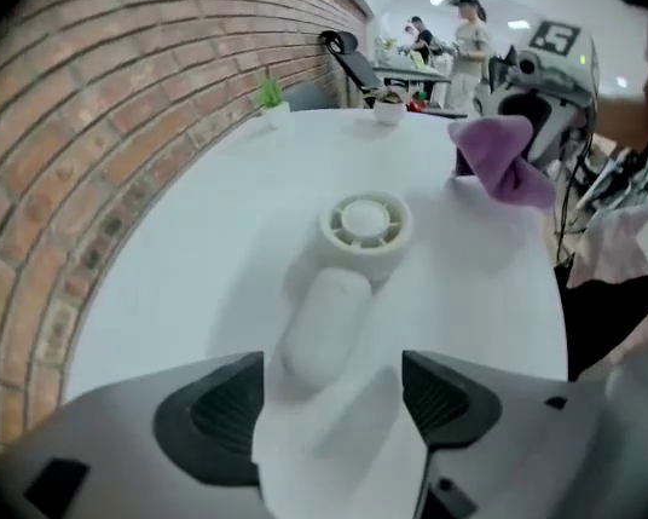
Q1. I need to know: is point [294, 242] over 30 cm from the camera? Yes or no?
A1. No

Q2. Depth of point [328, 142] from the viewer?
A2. I'd say 27.3 cm.

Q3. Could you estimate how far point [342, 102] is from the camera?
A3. Looks like 111.4 cm.

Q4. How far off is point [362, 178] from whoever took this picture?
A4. About 21.2 cm from the camera.

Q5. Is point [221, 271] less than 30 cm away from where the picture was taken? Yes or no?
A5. Yes

